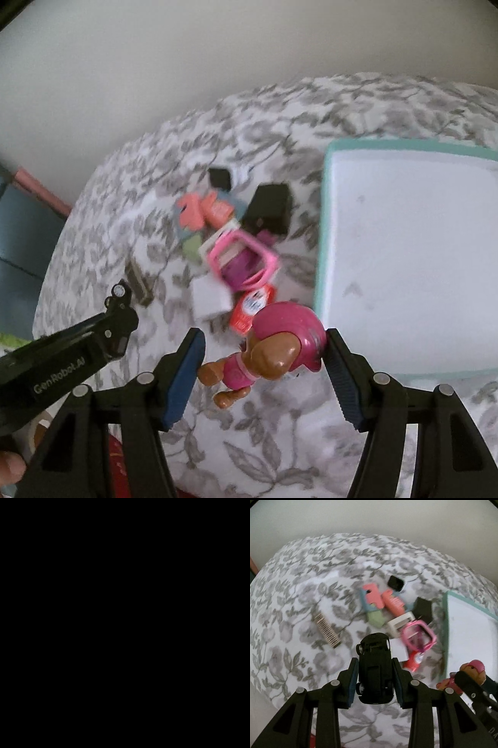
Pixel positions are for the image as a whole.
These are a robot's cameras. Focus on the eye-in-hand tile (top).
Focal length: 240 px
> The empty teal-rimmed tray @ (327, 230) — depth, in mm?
Around 200 millimeters
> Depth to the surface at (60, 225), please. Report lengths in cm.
Around 123.2 centimeters
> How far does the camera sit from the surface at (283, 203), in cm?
Around 22.9 centimeters
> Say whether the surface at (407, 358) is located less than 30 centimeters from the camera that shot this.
Yep
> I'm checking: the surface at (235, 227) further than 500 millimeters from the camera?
Nope
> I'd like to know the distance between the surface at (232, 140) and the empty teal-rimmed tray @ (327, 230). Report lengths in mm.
Around 255 millimeters
